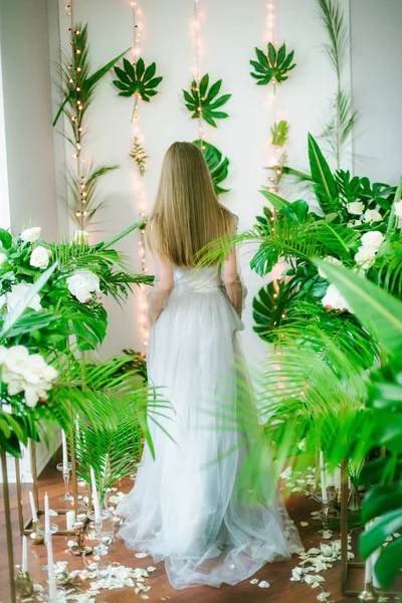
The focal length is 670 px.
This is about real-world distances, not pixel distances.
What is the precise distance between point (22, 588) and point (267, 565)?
36.9 inches

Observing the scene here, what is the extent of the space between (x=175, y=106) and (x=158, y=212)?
1.75 metres

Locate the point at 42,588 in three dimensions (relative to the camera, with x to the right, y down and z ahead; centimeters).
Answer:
(-59, 108, 252)

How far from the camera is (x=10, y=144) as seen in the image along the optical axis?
137 inches

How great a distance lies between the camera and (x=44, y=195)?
4027 millimetres

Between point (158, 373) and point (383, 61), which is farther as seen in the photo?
point (383, 61)

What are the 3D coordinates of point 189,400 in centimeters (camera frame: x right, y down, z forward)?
(-5, 41, 281)

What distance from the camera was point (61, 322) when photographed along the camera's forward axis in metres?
1.58

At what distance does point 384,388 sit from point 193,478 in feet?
6.06

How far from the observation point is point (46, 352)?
156 cm

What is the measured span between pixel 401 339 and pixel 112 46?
3729 millimetres

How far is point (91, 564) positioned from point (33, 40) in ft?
9.41

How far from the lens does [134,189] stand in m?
4.33

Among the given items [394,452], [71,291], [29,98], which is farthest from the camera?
[29,98]

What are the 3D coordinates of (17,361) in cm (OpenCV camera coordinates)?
(-38, 12, 137)

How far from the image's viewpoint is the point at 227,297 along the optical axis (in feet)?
9.69

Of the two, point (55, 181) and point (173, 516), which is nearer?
point (173, 516)

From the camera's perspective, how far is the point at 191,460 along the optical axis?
2.75 metres

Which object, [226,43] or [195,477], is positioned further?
[226,43]

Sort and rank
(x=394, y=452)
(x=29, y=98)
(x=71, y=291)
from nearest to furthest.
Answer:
(x=394, y=452), (x=71, y=291), (x=29, y=98)

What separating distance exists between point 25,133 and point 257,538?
8.04 ft

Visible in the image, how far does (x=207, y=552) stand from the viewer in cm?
265

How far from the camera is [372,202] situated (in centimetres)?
369
